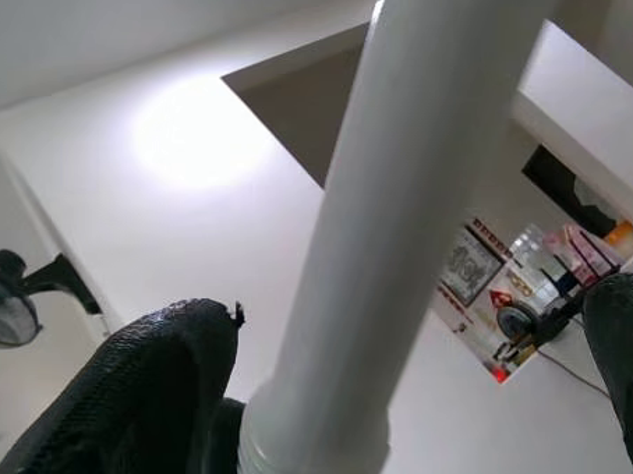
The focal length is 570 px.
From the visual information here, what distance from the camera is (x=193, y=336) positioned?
0.278 feet

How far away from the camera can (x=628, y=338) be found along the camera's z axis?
3.16 inches

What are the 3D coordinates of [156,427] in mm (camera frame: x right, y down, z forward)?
(-20, 24, 72)

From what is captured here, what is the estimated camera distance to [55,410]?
6.8 centimetres

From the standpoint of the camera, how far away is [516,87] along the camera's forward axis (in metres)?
0.076

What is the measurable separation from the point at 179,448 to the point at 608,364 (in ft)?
0.219

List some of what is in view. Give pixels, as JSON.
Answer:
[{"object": "tube", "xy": [435, 128]}]

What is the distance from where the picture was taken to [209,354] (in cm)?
8.9

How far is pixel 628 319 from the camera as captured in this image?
3.20 inches

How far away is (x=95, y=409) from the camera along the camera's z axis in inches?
2.60

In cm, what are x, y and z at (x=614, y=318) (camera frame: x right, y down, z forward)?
(4.7, 1.3, 8.5)

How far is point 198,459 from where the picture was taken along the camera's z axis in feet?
0.281
